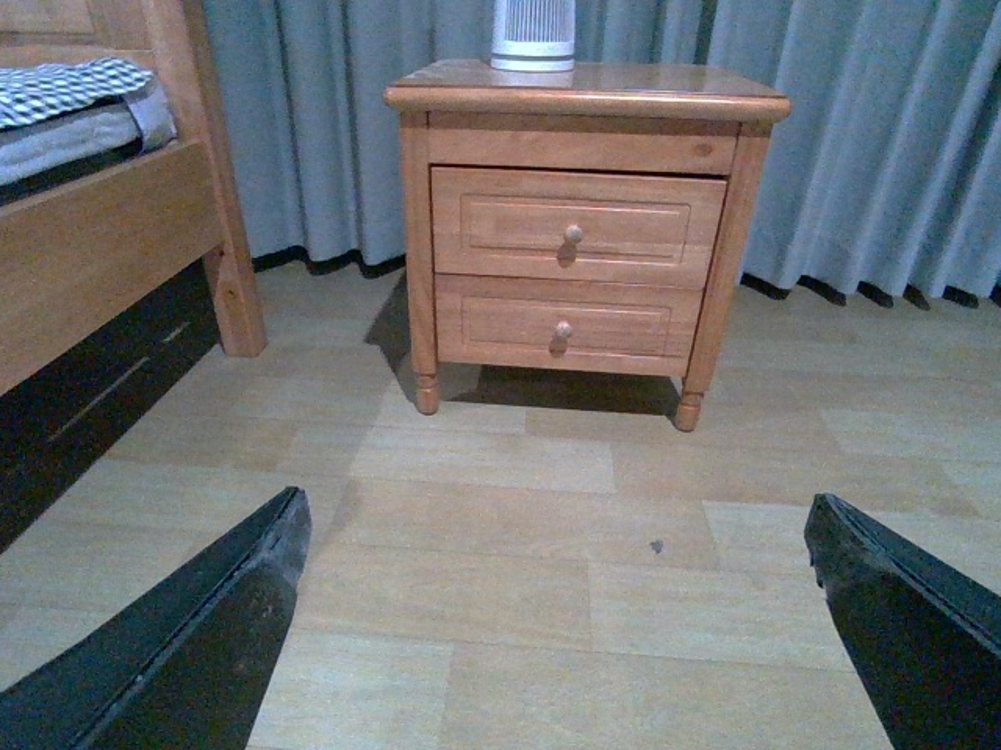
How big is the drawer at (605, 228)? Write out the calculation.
True size ≈ 36.0 cm
Opposite edges: (434, 220), (715, 234)
Size in the image = √((715 - 434)² + (234 - 220)²) = 281 px
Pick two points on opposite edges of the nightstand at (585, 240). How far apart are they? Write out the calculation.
True size ≈ 43.0 cm
Opposite edges: (407, 229), (741, 251)
Size in the image = √((741 - 407)² + (251 - 229)²) = 335 px
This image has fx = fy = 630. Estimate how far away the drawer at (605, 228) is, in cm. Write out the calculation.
Depth = focal length · true size / size in the image = 630 · 36.0 / 281 = 80.7 cm
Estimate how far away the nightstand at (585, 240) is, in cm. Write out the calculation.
Depth = focal length · true size / size in the image = 630 · 43.0 / 335 = 80.9 cm
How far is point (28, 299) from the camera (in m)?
0.626
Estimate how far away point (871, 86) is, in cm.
112.1
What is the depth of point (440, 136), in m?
0.750
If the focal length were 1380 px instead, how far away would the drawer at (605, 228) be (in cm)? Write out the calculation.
Depth = focal length · true size / size in the image = 1380 · 36.0 / 281 = 176.8 cm
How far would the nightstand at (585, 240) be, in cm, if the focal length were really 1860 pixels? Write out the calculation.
Depth = focal length · true size / size in the image = 1860 · 43.0 / 335 = 238.7 cm
